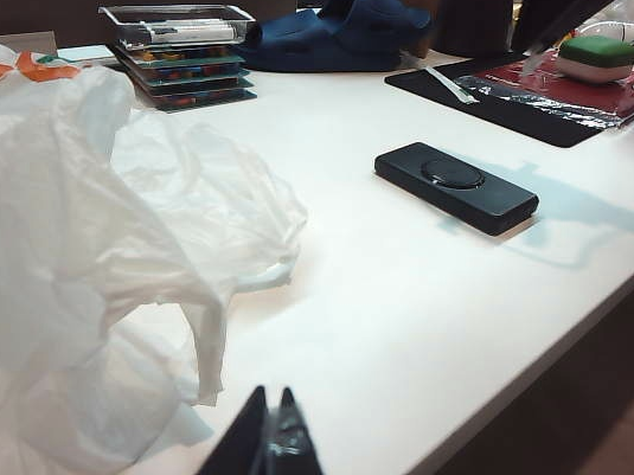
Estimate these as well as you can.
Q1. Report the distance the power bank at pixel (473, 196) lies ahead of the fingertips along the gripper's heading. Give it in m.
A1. Moving straight along its axis, the tool tip reaches the level of the power bank at pixel (473, 196) after 0.339 m.

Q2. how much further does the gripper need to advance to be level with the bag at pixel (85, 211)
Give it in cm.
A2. Counting only the direction the gripper points, the bag at pixel (85, 211) is ahead of the jaw tips by 10.8 cm.

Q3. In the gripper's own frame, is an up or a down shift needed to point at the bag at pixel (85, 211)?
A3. In gripper coordinates, the vertical direction toward the bag at pixel (85, 211) is down.

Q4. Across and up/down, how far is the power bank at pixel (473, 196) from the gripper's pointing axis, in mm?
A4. Aligning the claw with the power bank at pixel (473, 196) in gripper coordinates takes 134 mm to the right and 147 mm down.

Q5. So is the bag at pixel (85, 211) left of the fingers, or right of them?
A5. The bag at pixel (85, 211) lies to the gripper's left.

